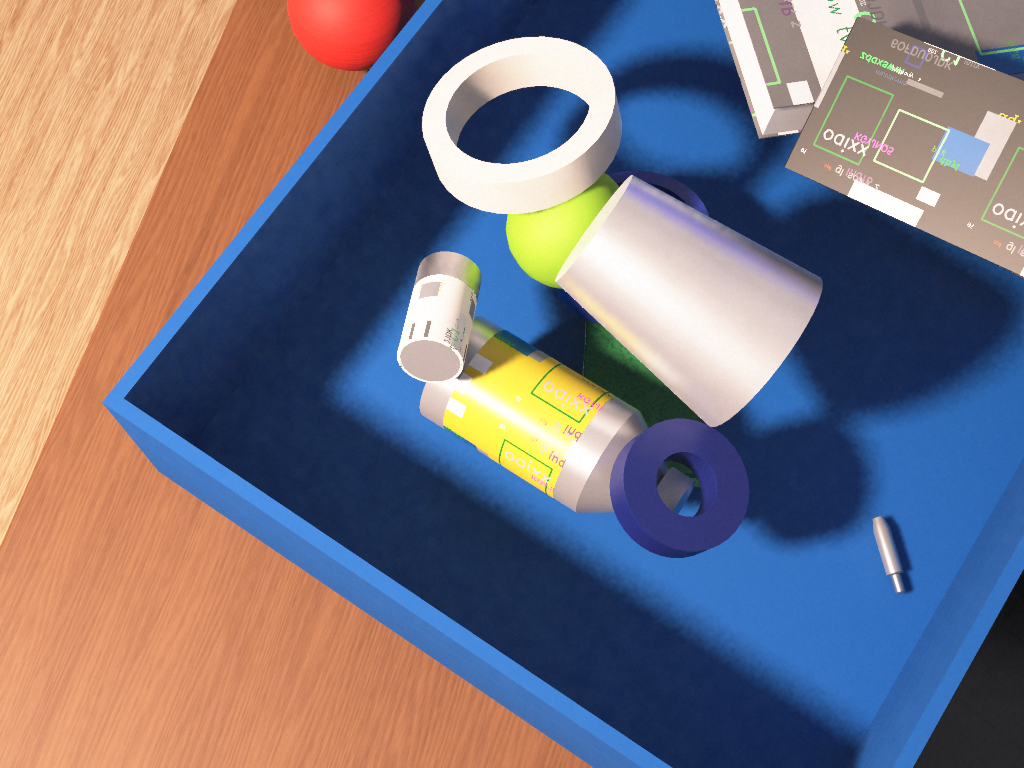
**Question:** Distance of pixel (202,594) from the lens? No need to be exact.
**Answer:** 31 in.

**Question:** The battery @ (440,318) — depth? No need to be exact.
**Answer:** 28 in.

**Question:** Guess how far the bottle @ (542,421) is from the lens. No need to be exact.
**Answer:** 28 in.

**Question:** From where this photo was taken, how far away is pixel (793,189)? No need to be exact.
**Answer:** 34 in.

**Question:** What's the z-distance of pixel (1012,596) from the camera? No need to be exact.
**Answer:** 31 in.

